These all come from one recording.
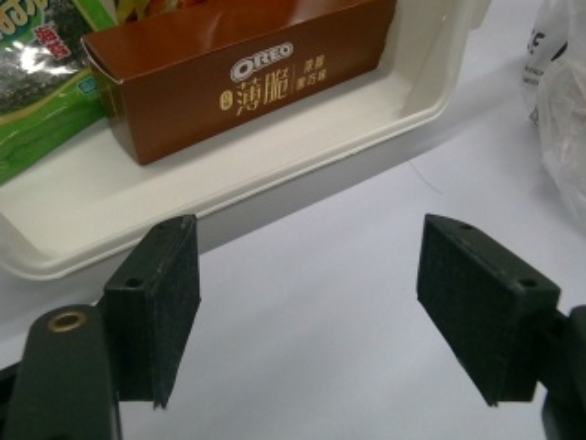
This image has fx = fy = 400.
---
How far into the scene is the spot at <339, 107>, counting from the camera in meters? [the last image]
It's roughly 0.259 meters from the lens.

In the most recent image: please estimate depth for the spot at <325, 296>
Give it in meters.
I'd say 0.176 meters.

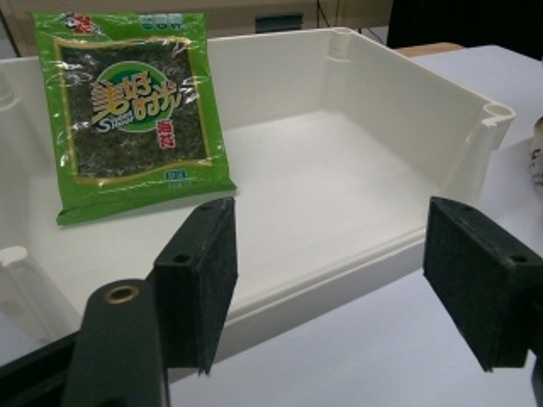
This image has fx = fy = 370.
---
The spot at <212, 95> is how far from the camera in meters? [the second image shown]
0.264 meters from the camera.

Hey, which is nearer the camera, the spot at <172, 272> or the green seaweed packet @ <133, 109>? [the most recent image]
I'd say the spot at <172, 272>.

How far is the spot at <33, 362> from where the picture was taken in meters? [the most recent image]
Around 0.064 meters.

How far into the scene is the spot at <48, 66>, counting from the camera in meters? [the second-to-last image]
That's 0.205 meters.

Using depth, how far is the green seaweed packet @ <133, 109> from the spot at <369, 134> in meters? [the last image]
Estimated: 0.202 meters.

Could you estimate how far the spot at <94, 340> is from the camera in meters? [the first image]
0.059 meters, roughly.

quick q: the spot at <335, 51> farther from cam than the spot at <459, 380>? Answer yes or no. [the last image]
Yes

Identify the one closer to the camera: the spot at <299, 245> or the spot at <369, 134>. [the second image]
That's the spot at <299, 245>.

